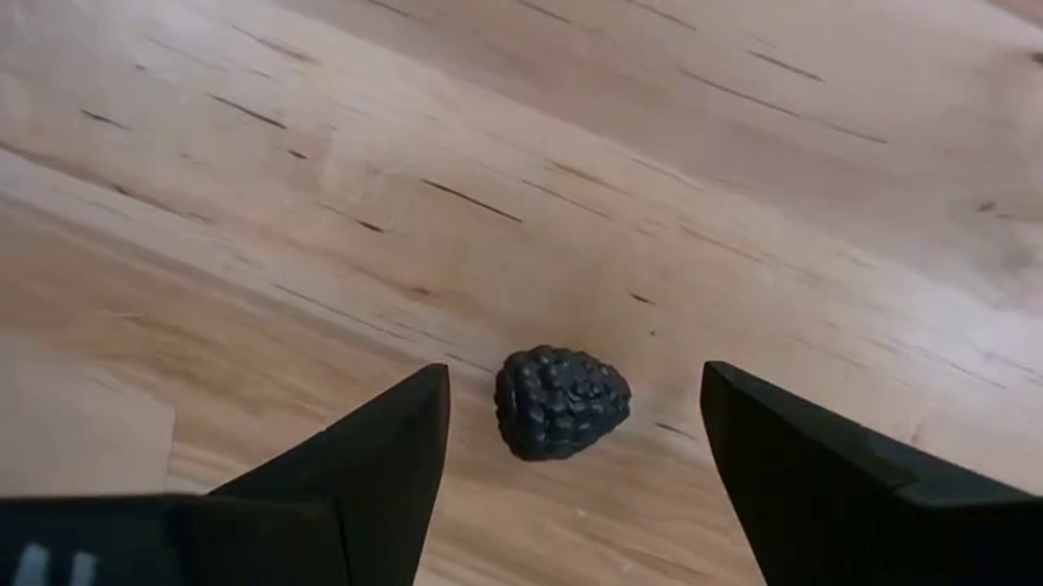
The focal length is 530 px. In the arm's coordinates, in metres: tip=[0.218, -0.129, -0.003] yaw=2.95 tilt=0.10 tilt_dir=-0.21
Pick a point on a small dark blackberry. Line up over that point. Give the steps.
Small dark blackberry: at (563, 393)
Going straight down, the gripper lands at: (582, 383)
Gap right in the picture ≈ -0.005 m
Gap up in the picture ≈ 0.003 m
Picture right, in the arm's axes = (cos(yaw), sin(yaw)) = (cos(2.95), sin(2.95)) = (-0.982, 0.190)
Picture up, in the arm's axes = (-sin(yaw), cos(yaw)) = (-0.190, -0.982)
Move = gap right × picture right + gap up × picture up = -0.005 × (-0.982, 0.190) + 0.003 × (-0.190, -0.982) = (0.004, -0.004) m
New position = tip + move = (0.218, -0.129) + (0.004, -0.004) = (0.222, -0.133) m
Length of the move = √(0.004² + (-0.004)²) = 0.006 m
Lined up to begin with (within 0.02 m)? 0.006 < 0.02, so yes
